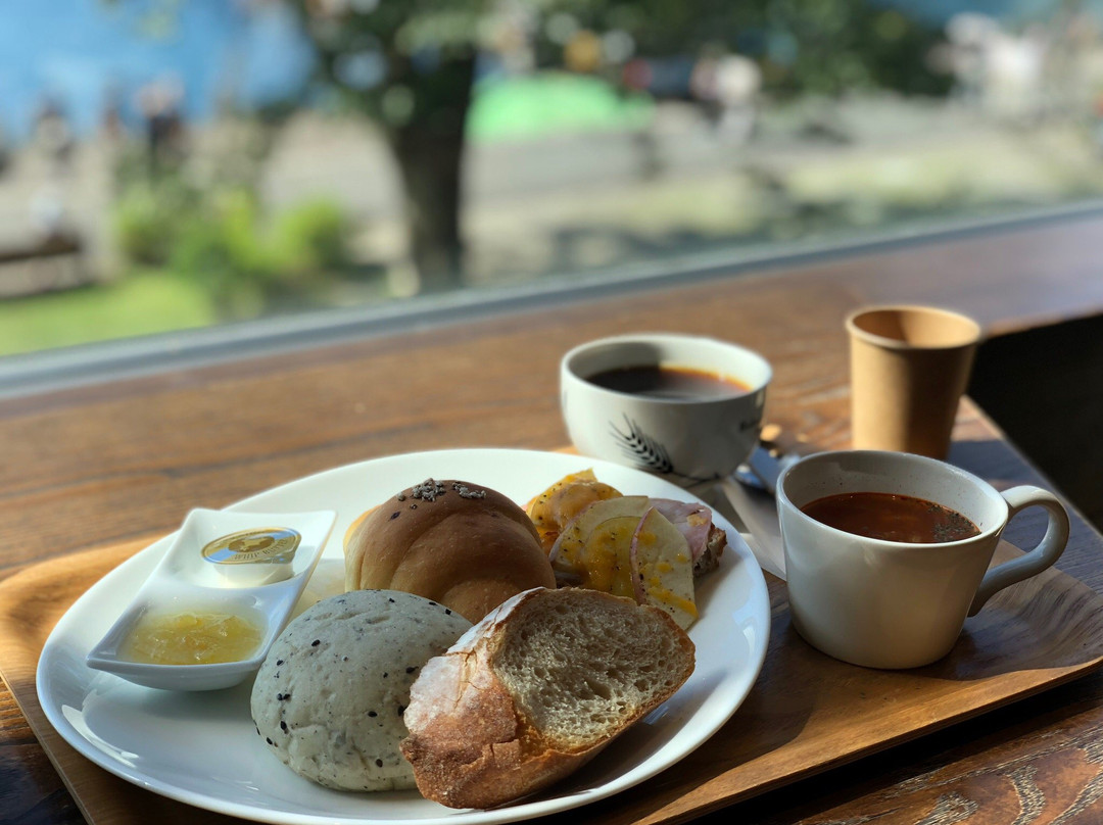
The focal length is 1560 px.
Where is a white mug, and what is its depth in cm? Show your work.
Pixel: (897, 574)
Edges: (786, 574), (1066, 534)
Size in pixels = √((1066 - 786)² + (574 - 534)²) = 283 px
Physical size ≈ 10.4 cm
Distance = focal length · physical size / size in pixels = 1560 · 10.4 / 283 = 57.3 cm
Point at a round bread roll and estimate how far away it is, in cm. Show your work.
Pixel: (349, 685)
Edges: (294, 771), (410, 594)
Size in pixels = √((410 - 294)² + (771 - 594)²) = 212 px
Physical size ≈ 7.1 cm
Distance = focal length · physical size / size in pixels = 1560 · 7.1 / 212 = 52.2 cm
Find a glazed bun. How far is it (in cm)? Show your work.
Pixel: (448, 547)
Edges: (346, 540), (545, 555)
Size in pixels = √((545 - 346)² + (555 - 540)²) = 200 px
Physical size ≈ 7.5 cm
Distance = focal length · physical size / size in pixels = 1560 · 7.5 / 200 = 58.5 cm
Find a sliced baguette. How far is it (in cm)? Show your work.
Pixel: (538, 693)
Edges: (411, 762), (673, 621)
Size in pixels = √((673 - 411)² + (762 - 621)²) = 298 px
Physical size ≈ 10.0 cm
Distance = focal length · physical size / size in pixels = 1560 · 10.0 / 298 = 52.3 cm
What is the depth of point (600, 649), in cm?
54.7
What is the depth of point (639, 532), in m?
0.61
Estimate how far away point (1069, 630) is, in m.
0.60
